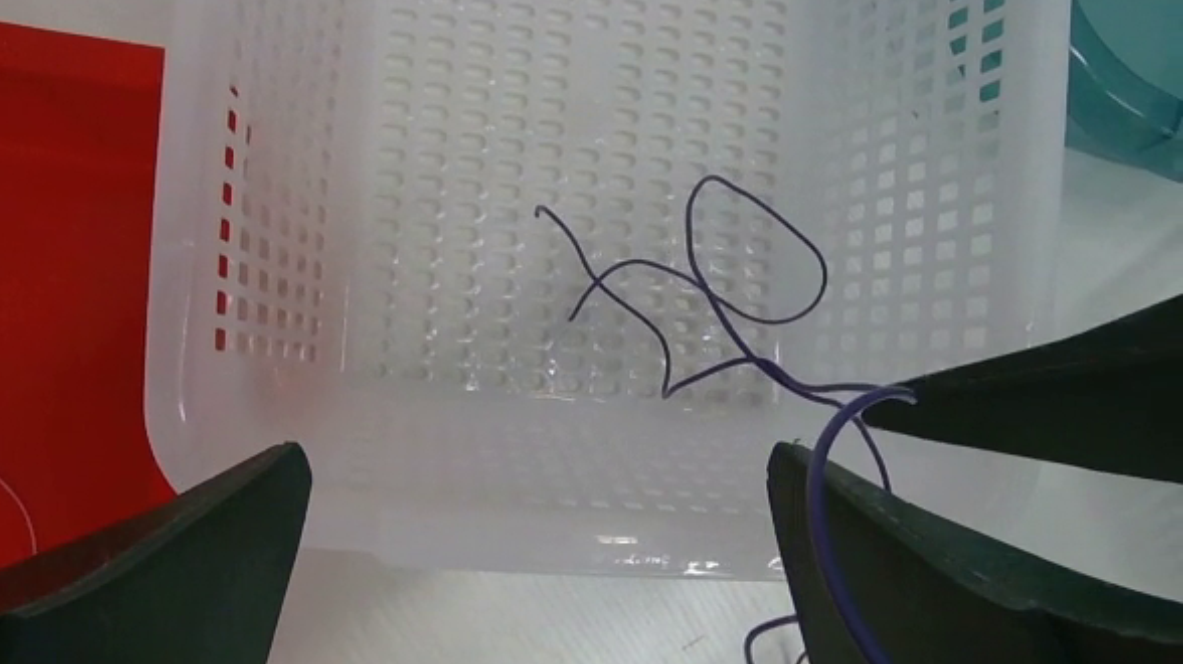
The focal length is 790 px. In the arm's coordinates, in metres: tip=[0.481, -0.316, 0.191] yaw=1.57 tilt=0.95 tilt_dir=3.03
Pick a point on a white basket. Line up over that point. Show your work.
White basket: pixel (415, 57)
Spot straight below the gripper: (450, 448)
Offset right in the image ≈ -0.015 m
Offset up in the image ≈ 0.155 m
Image right, in the arm's axes = (cos(yaw), sin(yaw)) = (cos(1.57), sin(1.57)) = (0.001, 1.000)
Image up, in the arm's axes = (-sin(yaw), cos(yaw)) = (-1.000, 0.001)
Move = offset right * image right + offset up * image up = -0.015 * (0.001, 1.000) + 0.155 * (-1.000, 0.001) = (-0.155, -0.015) m
Target = tip + move = (0.481, -0.316) + (-0.155, -0.015) = (0.326, -0.331) m
Distance to move = sqrt((-0.155)^2 + (-0.015)^2) = 0.156 m
Already lined up (within 0.02 m)? 0.156 >= 0.02, so no
